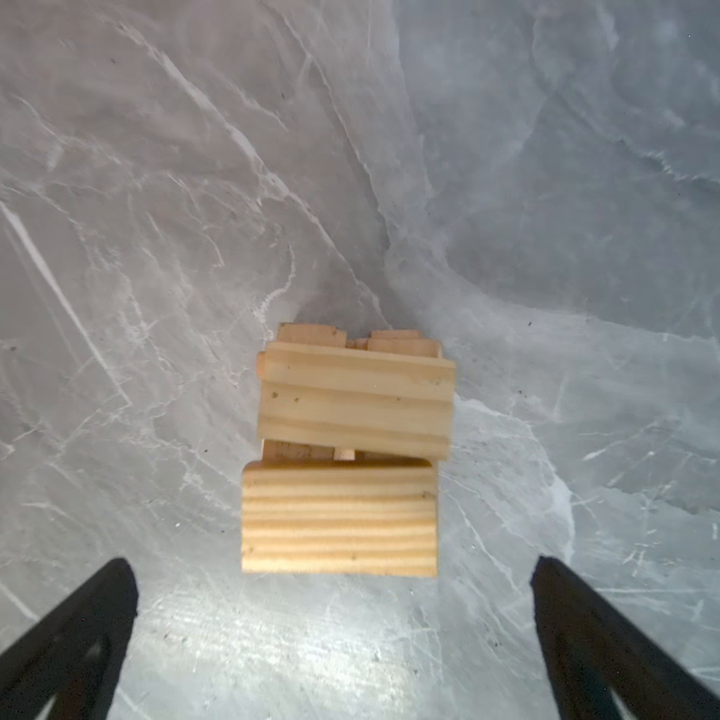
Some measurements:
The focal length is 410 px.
Figure out the distance from the fingertips to the slightly skewed grooved slab at x=355, y=405. Round it. 0.05 metres
How far would my fingertips travel in a straight line to get to the striped bar at x=340, y=518? Round it. 0.04 metres
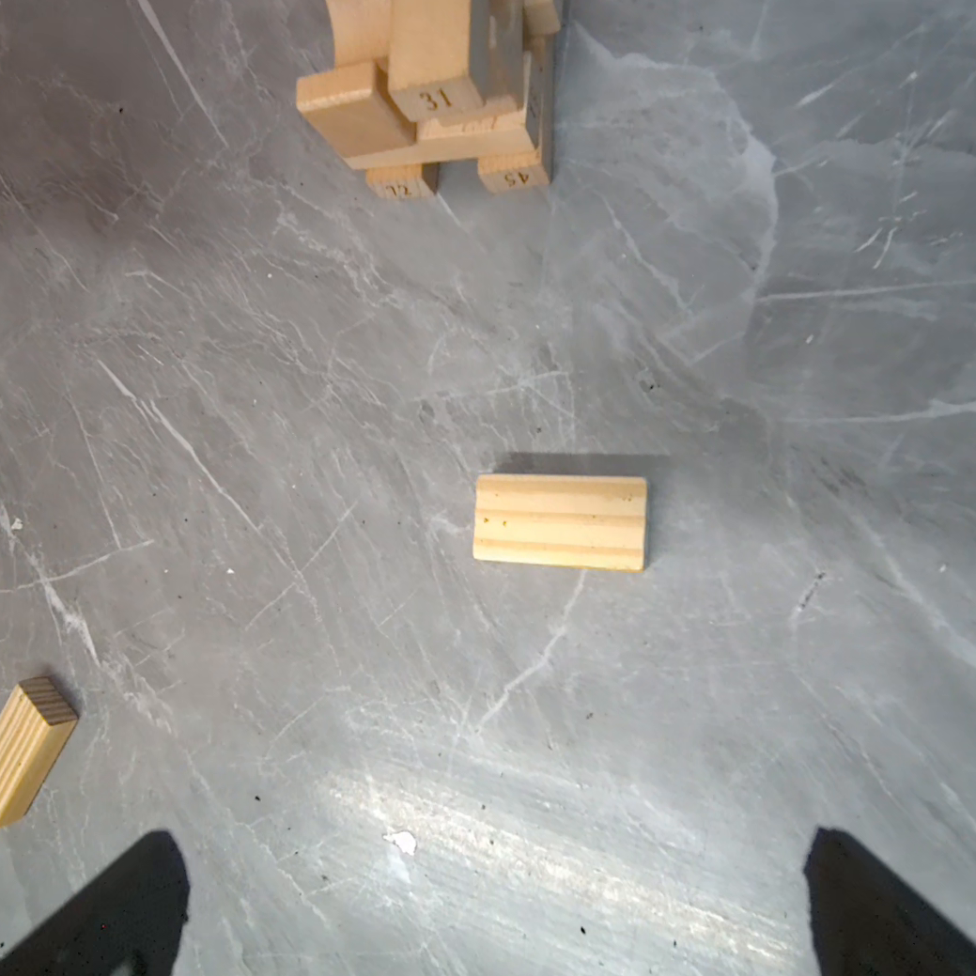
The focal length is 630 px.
Figure out the distance from the fingertips to the grooved slab at x=559, y=523. Round it. 0.13 metres
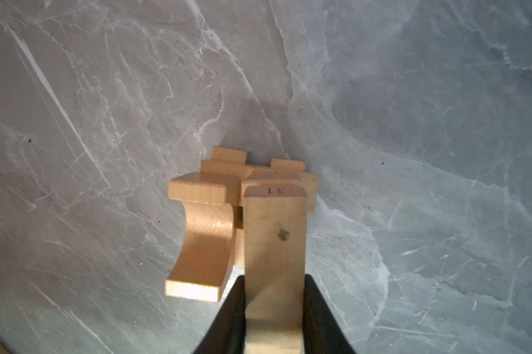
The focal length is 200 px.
Figure out the distance from the fingertips to the arch at x=205, y=242. Round it. 0.05 metres
